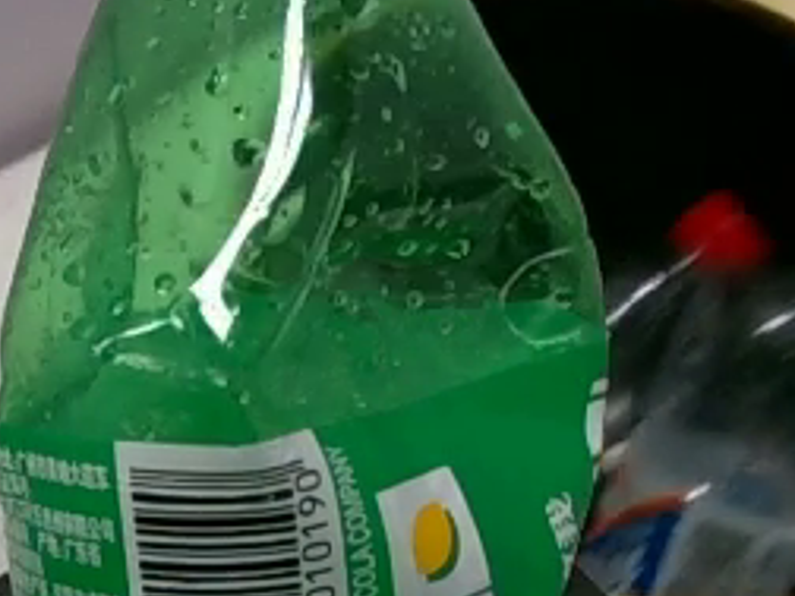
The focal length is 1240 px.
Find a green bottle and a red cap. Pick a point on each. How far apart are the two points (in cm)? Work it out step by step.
Green bottle: pixel (298, 430), depth ≈ 9.3 cm
Red cap: pixel (717, 234), depth ≈ 42.9 cm
Gap across the image ≈ 14.6 cm
Depth gap = 42.9 - 9.3 = 33.6 cm
Distance = √(gap across the image² + depth gap²) = √(14.6² + 33.6²) = 36.6 cm
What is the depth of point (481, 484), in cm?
10.2
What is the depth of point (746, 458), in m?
0.39
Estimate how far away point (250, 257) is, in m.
0.10
